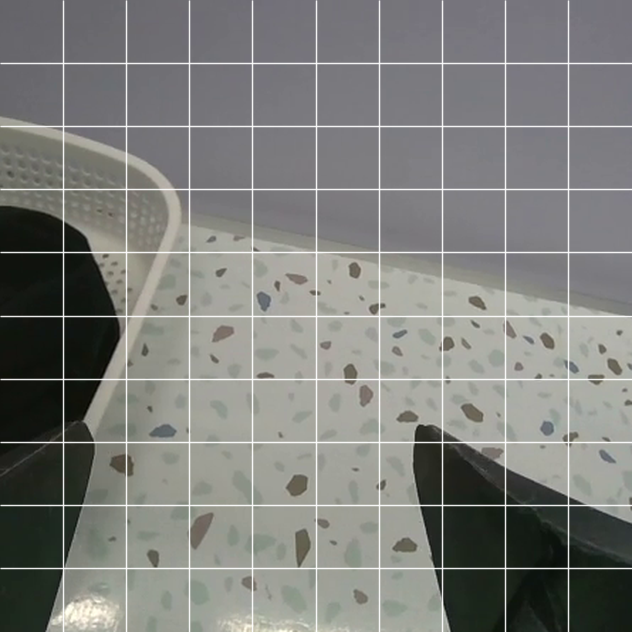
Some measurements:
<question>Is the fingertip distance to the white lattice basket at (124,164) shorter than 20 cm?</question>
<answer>nope</answer>
